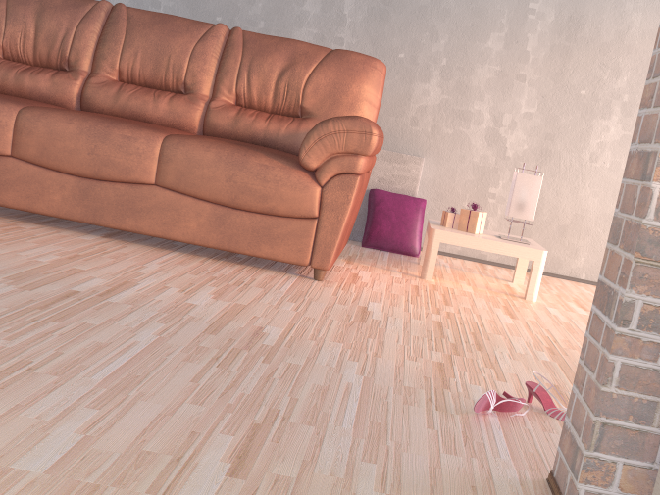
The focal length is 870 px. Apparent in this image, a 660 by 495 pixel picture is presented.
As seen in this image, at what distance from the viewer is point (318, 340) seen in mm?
2451

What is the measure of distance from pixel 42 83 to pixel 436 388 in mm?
2618

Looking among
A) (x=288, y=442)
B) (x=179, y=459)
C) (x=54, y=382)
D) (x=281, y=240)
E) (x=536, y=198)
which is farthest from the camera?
(x=536, y=198)

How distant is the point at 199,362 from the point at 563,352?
1.41 metres

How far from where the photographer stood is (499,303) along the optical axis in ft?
12.1

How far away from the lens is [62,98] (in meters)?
4.00

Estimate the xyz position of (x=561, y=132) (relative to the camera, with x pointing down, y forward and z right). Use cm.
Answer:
(-66, 494, 132)

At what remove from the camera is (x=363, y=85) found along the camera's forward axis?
4.02m

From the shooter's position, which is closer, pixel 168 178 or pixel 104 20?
pixel 168 178

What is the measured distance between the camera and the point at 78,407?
1618mm

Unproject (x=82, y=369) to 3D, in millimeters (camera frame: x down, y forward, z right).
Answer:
(254, 1841, -513)

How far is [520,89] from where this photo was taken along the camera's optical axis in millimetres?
4929

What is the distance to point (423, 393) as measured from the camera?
6.90ft

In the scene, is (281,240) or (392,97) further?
(392,97)

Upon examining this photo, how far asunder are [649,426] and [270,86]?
2.91 m

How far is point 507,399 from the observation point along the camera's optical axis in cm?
205

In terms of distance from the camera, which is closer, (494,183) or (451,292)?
(451,292)

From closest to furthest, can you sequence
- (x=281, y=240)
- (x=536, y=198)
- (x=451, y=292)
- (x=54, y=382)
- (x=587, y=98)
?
1. (x=54, y=382)
2. (x=281, y=240)
3. (x=451, y=292)
4. (x=536, y=198)
5. (x=587, y=98)

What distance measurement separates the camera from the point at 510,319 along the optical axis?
3.36m

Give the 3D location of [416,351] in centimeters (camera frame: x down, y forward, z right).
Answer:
(31, 253, 25)

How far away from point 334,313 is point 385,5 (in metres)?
2.63

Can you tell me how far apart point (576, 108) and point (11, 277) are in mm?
3421

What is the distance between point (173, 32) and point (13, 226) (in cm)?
125
